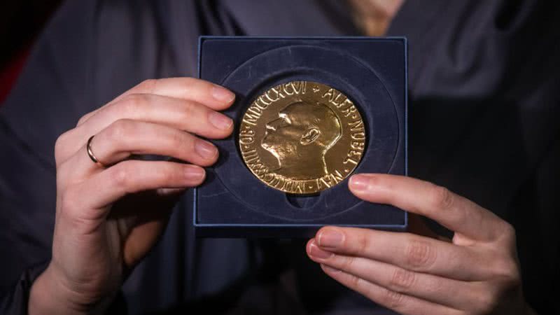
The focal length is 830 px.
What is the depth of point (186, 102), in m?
0.423
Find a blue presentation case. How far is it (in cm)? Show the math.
Location: (334, 70)
Edge pixels: (225, 236), (374, 38)
Apparent size = sqrt((374 - 225)^2 + (236 - 38)^2) = 248 px
Physical size ≈ 12.9 cm
Depth = focal length * physical size / apparent size = 830 * 12.9 / 248 = 43.2 cm
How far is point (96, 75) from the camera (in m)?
0.570
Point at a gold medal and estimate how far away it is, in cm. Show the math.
Location: (302, 137)
Edge pixels: (239, 138), (365, 134)
Apparent size = sqrt((365 - 239)^2 + (138 - 134)^2) = 126 px
Physical size ≈ 6.6 cm
Depth = focal length * physical size / apparent size = 830 * 6.6 / 126 = 43.5 cm
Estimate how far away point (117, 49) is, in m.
0.567
